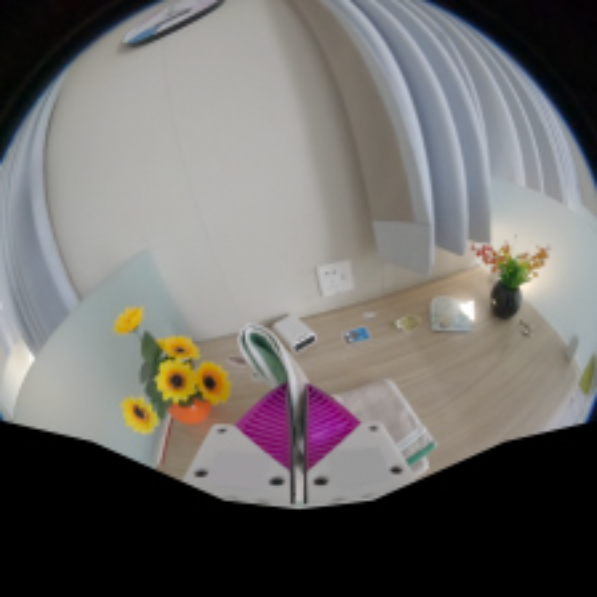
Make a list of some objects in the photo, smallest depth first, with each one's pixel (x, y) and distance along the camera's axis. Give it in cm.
1. sunflower in orange pot: [174, 382], 29.8 cm
2. beige folded cloth: [382, 401], 35.5 cm
3. small yellow packet: [409, 323], 52.6 cm
4. blue card: [358, 334], 54.2 cm
5. white box: [289, 329], 57.8 cm
6. white wall socket: [334, 278], 60.3 cm

